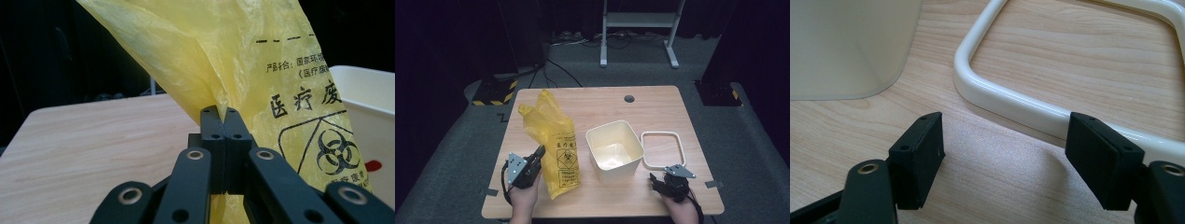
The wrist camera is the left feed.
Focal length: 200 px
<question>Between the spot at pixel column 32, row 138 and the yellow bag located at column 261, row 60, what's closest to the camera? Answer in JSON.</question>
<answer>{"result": "yellow bag located at column 261, row 60"}</answer>
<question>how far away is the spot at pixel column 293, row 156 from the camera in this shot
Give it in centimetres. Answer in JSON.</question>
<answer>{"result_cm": 14.1}</answer>
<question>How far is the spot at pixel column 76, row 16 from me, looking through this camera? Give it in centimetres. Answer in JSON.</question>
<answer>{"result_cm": 166.2}</answer>
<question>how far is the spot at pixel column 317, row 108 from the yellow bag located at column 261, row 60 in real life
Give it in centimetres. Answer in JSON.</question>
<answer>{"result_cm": 6.0}</answer>
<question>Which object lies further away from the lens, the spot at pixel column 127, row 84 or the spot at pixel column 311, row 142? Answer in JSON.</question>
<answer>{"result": "spot at pixel column 127, row 84"}</answer>
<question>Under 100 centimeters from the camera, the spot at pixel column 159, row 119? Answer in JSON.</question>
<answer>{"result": true}</answer>
